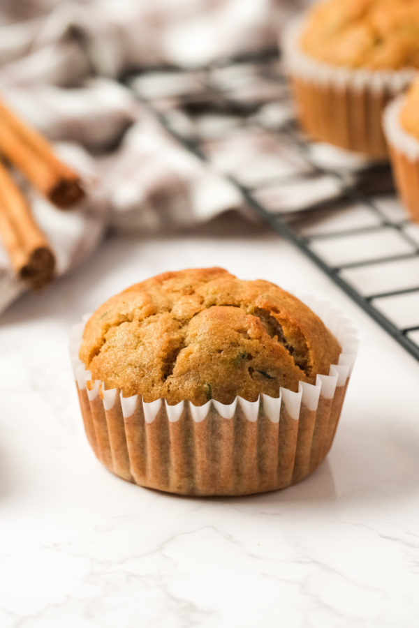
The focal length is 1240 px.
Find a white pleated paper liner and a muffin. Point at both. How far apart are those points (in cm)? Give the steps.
White pleated paper liner: pixel (218, 428), depth ≈ 30.1 cm
Muffin: pixel (211, 383), depth ≈ 30.0 cm
Offset across the image ≈ 1.1 cm
Depth offset = 30.1 - 30.0 = 0.1 cm
Straight-line distance = √(offset across the image² + depth offset²) = √(1.1² + 0.1²) = 1.1 cm
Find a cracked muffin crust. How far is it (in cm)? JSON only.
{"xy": [205, 339], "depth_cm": 30.5}
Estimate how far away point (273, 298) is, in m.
0.320
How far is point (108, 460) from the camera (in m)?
0.320
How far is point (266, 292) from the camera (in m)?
0.322
